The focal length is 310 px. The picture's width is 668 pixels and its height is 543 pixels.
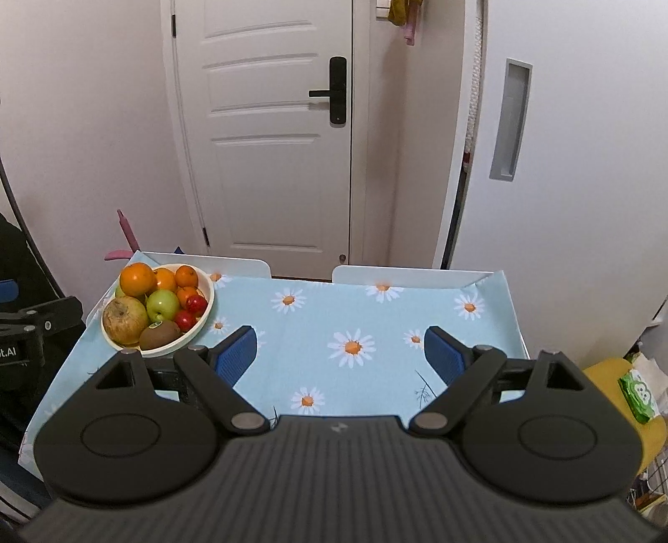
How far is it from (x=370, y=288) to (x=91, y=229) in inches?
37.71

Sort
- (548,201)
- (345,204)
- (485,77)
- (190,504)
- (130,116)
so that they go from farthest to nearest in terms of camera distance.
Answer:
(345,204) > (130,116) > (548,201) > (485,77) > (190,504)

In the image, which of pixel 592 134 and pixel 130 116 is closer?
pixel 592 134

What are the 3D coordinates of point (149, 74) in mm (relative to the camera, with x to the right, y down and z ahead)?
(-787, -763, 966)

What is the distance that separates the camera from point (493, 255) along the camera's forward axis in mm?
546

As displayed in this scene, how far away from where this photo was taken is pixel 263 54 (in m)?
1.040

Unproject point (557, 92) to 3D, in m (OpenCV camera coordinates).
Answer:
(0.354, -0.263, 0.353)

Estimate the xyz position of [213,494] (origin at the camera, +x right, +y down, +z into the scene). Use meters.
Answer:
(-0.019, 0.037, 0.035)

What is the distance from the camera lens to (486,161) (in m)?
0.447

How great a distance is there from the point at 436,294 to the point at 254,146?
3.568 feet

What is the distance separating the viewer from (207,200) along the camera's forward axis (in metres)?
1.455

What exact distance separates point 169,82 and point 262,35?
1.566ft

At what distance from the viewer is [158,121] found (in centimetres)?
111.9

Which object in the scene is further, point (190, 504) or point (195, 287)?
point (195, 287)

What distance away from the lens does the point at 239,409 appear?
61 millimetres

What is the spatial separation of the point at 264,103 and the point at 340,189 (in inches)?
19.84

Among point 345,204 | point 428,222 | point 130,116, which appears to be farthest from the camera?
point 345,204

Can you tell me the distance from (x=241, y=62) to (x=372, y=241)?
1.022 meters

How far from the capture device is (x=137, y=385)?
64 millimetres

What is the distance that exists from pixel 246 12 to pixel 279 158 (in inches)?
26.66

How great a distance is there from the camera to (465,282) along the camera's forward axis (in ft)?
1.617

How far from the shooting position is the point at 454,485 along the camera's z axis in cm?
3.8

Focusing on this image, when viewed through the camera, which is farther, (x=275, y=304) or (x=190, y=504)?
(x=275, y=304)
